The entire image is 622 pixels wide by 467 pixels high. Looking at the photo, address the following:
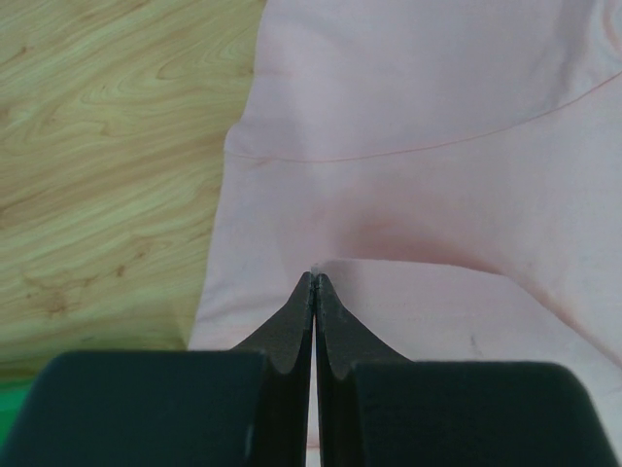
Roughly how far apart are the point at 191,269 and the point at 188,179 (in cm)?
6.2

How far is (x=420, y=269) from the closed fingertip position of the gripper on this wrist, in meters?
0.093

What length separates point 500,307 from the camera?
211mm

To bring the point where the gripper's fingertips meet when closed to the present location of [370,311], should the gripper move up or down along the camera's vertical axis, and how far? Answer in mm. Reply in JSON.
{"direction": "down", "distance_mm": 23}

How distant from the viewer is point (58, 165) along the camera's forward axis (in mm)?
279

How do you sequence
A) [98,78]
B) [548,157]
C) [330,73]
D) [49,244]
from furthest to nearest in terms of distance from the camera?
[49,244] > [98,78] > [330,73] > [548,157]

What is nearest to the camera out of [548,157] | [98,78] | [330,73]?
[548,157]

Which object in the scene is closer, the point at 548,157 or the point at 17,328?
the point at 548,157

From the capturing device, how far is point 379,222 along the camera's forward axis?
0.751 feet

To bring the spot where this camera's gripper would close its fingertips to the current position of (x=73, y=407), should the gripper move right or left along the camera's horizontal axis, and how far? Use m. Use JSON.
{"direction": "left", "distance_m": 0.019}

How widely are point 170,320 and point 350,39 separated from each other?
0.727 ft

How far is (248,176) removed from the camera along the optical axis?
24.5 centimetres

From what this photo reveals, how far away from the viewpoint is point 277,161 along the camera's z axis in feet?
0.785

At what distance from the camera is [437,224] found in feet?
0.726

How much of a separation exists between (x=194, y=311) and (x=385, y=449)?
0.843 ft

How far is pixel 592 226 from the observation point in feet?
0.663

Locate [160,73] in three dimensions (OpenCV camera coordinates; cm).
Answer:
(-10.4, -10.8, 25.1)

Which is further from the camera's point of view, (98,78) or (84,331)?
(84,331)

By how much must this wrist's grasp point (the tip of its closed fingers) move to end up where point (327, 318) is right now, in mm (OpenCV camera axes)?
(4, 2, -46)

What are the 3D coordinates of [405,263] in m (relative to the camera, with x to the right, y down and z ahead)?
(0.052, 0.016, 0.223)

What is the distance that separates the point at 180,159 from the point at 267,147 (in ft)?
0.207

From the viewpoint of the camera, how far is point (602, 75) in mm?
193

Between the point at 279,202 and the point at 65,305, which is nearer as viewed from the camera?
the point at 279,202

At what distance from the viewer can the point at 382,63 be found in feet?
0.714

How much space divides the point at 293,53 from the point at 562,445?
0.785ft

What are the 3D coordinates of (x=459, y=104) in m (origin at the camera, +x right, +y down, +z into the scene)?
(0.079, -0.074, 0.211)
